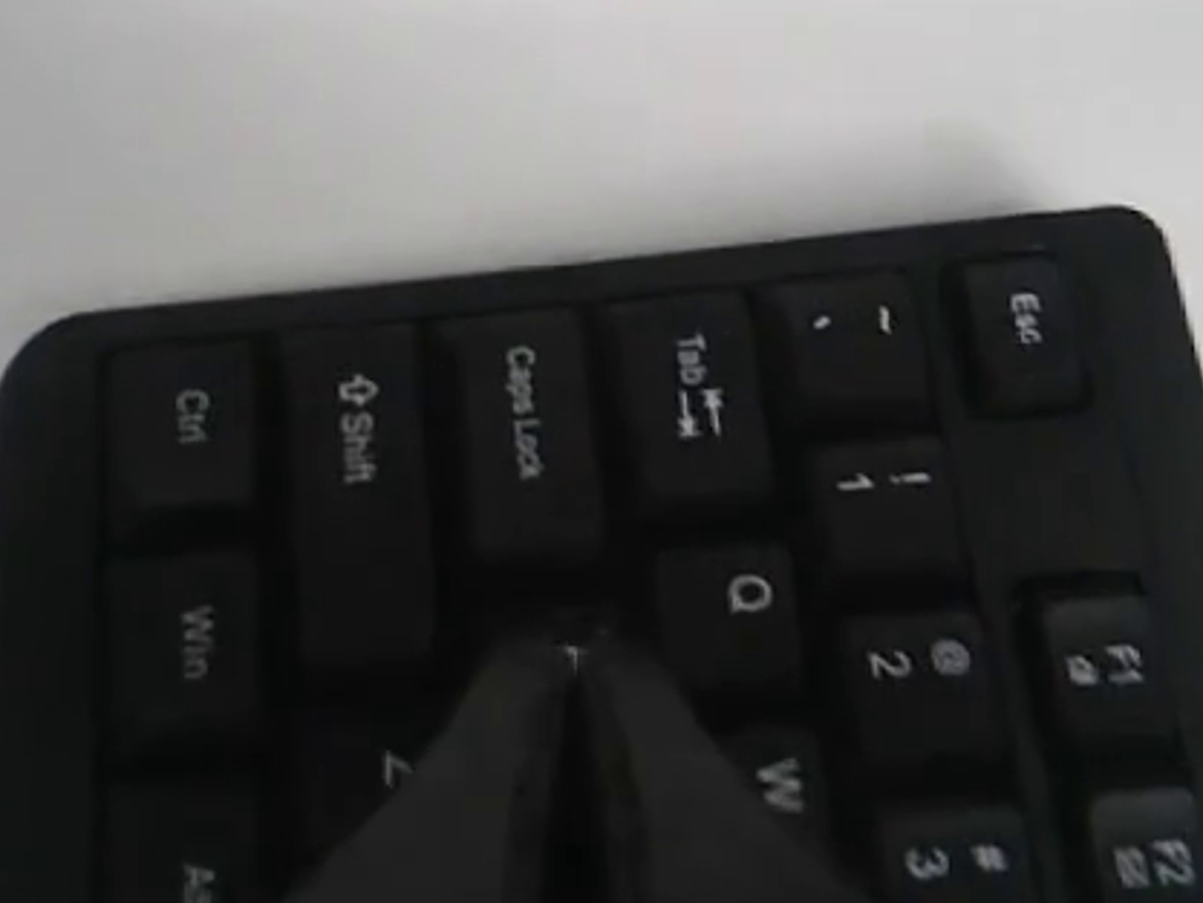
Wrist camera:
* **the key near 353,379 max extent:** 4 centimetres
* **depth of the key near 353,379:** 16 centimetres
* **the keyboard near 889,480 distance to camera:** 15 centimetres
* **line length the keyboard near 889,480 to the key near 353,379:** 6 centimetres
